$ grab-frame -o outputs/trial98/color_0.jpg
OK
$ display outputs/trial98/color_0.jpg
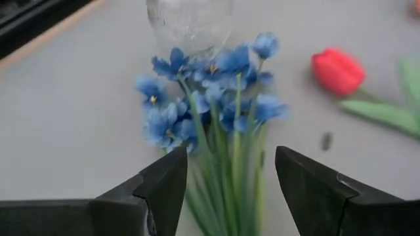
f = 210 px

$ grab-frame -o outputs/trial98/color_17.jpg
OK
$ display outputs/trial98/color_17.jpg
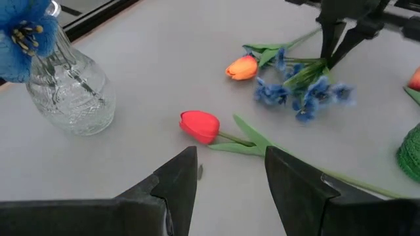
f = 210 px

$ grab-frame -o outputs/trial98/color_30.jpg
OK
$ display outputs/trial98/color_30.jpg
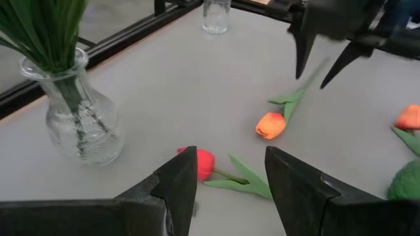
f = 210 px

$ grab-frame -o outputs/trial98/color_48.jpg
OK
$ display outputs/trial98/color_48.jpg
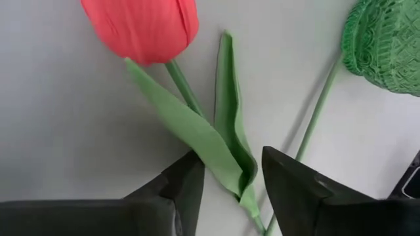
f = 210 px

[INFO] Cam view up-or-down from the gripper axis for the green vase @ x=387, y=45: Up
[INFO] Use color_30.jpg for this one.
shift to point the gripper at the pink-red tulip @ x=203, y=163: Left by 2 cm, then down by 8 cm
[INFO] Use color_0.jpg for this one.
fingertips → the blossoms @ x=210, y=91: 8 cm
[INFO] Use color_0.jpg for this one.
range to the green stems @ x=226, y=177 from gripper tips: 6 cm
